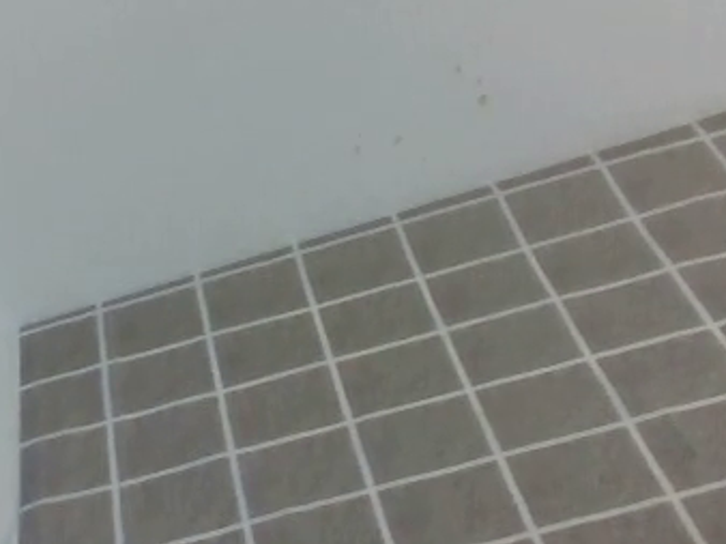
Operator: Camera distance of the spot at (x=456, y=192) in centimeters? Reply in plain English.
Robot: About 64.5cm.
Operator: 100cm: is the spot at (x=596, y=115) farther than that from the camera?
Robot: No.
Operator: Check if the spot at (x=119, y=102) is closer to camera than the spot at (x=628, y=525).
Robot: No.
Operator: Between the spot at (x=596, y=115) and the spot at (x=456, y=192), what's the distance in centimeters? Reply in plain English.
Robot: Just about 7.5cm.
